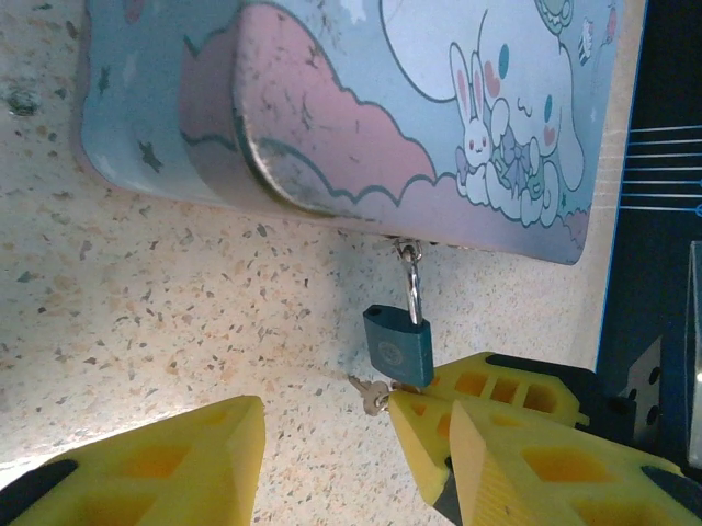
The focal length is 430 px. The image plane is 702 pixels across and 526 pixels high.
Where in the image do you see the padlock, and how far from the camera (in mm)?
(398, 345), 145 mm

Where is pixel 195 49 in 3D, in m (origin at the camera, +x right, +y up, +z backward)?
(-0.022, 0.031, -0.061)

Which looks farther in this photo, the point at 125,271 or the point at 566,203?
the point at 566,203

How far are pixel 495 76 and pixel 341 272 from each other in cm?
9.9

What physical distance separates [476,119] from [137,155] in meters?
0.073

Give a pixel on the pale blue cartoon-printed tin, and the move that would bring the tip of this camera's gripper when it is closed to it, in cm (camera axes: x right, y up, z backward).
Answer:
[440, 99], offset (1.7, 6.7, 0.7)

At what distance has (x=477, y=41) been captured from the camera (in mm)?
94

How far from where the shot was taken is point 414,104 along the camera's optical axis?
80 mm

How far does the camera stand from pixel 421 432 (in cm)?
14.6

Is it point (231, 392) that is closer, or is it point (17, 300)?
point (17, 300)

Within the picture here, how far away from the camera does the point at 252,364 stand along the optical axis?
0.494 ft

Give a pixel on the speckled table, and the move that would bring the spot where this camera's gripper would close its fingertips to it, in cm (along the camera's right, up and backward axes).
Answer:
(163,307), offset (-5.6, 2.1, -3.1)

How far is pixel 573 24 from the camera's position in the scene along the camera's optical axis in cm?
13.6

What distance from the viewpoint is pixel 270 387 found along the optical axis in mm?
158

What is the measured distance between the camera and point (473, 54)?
0.306 feet

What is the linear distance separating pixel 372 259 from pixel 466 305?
4.08 inches

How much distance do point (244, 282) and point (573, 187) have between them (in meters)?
0.127

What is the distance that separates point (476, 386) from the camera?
6.22 inches

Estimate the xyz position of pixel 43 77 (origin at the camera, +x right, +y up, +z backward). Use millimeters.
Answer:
(-70, 42, -96)

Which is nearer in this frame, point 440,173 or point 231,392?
point 440,173
